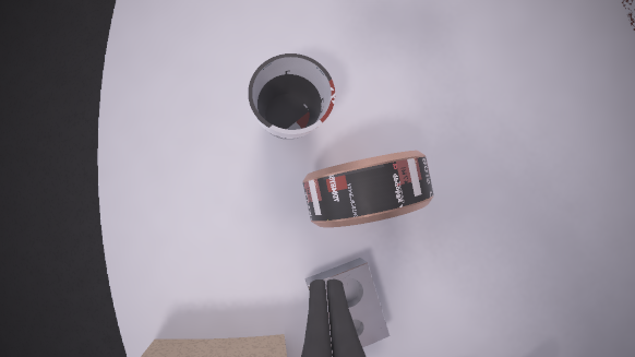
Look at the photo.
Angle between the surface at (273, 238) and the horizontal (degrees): 0
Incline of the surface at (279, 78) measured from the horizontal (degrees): 81
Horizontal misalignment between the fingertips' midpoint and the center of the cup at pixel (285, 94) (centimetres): 10.3
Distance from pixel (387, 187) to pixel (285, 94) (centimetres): 12.1
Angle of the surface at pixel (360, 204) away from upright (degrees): 63
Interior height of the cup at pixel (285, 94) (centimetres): 5.2
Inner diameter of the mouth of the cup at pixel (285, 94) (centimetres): 4.9
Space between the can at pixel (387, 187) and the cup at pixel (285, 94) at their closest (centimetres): 2.4
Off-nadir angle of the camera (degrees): 10
